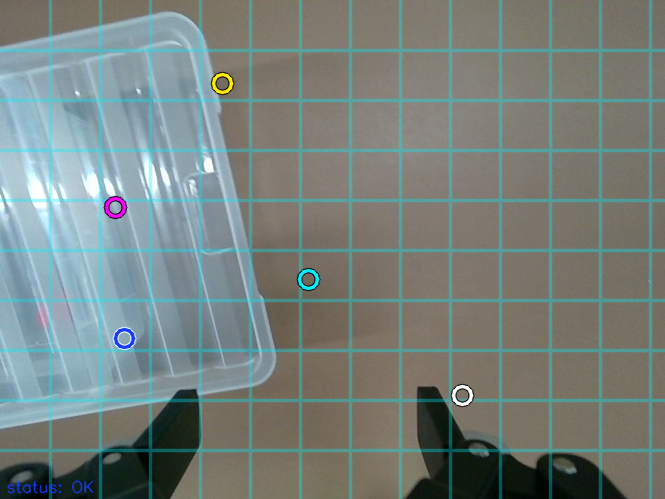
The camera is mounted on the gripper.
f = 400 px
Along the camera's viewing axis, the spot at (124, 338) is 469 millimetres out.
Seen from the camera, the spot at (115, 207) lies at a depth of 442 millimetres.
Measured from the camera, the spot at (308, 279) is 612 millimetres away.
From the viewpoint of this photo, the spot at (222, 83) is 567 millimetres away.
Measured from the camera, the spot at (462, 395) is 638 millimetres away.
